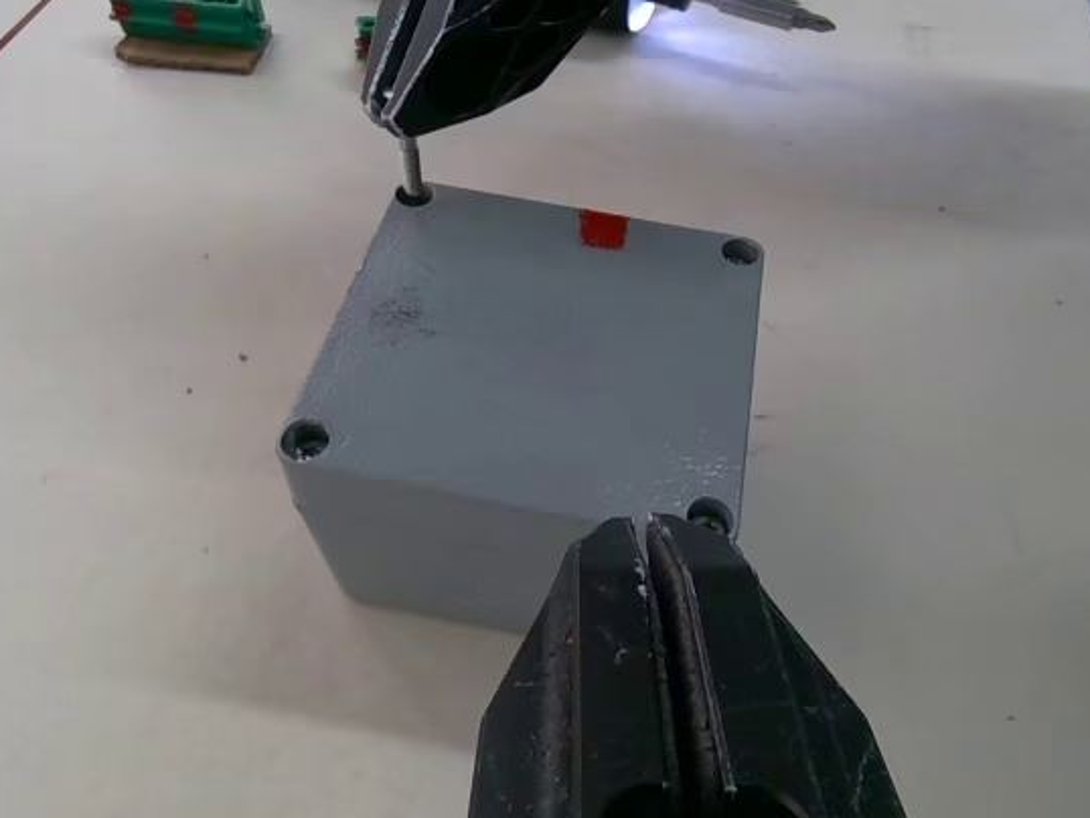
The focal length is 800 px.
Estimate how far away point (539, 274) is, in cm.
15.2
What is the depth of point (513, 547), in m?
0.136
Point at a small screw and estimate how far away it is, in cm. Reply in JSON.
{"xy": [412, 173], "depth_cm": 15.7}
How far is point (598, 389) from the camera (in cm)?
13.8
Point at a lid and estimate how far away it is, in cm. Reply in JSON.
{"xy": [523, 359], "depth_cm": 14.1}
